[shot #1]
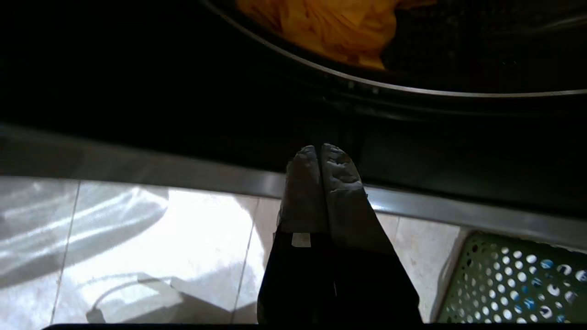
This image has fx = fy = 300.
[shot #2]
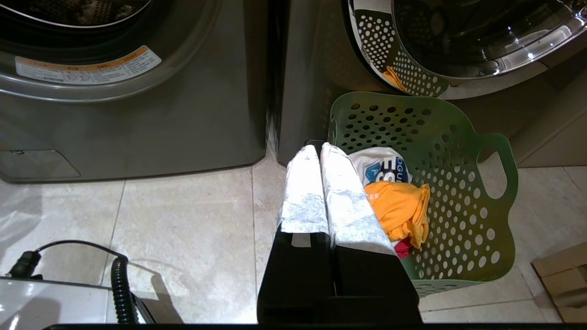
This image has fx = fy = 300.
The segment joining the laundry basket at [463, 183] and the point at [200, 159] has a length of 610 mm.
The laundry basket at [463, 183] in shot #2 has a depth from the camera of 599 mm.
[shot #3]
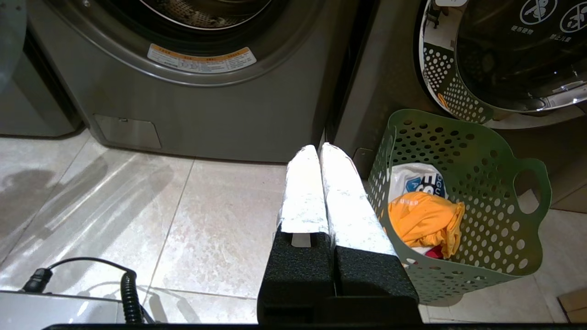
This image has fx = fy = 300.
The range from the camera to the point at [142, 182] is 844 mm.
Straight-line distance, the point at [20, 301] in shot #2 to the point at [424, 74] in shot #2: 737 mm.
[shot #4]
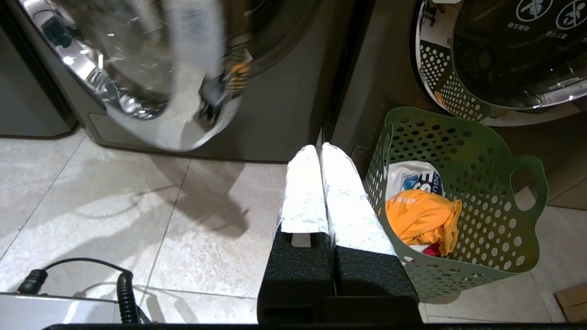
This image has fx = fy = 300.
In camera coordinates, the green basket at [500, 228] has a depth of 632 mm.
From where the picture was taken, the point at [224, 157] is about 899 mm away.
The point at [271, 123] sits 797 mm from the camera.
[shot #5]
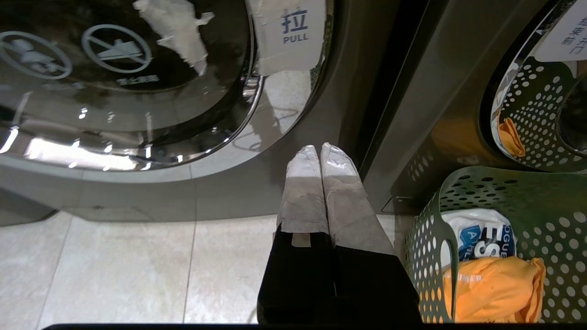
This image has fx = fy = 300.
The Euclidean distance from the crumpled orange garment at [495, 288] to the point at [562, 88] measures 390 mm.
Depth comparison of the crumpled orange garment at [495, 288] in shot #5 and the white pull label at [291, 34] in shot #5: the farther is the crumpled orange garment.
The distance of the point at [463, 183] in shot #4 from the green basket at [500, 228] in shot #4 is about 170 mm.
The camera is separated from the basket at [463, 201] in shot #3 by 774 mm.
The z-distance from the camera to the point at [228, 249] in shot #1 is 620 mm.
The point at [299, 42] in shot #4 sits 622 mm from the camera.
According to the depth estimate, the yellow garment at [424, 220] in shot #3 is 709 mm from the camera.
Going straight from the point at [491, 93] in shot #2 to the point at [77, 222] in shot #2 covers 1013 mm.
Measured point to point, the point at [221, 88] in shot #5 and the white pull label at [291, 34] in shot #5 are 114 mm apart.
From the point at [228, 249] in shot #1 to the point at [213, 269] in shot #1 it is 50 mm.
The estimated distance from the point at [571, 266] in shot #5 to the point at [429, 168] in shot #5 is 315 mm.
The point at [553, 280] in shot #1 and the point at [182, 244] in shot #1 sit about 689 mm from each other.
